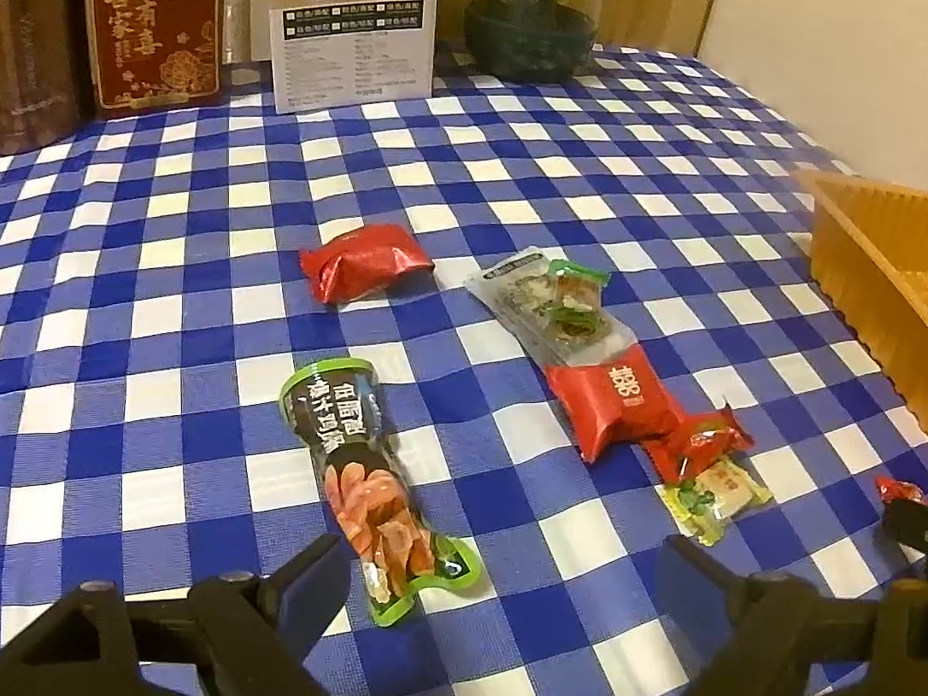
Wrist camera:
On a slide of this picture viewed from its printed side, which way from the red pack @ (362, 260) is the small red candy @ (704, 437), left or right?
right
If the photo is rotated 180 degrees, on which side of the small red candy @ (704, 437) does the red pack appear, right or left?
right
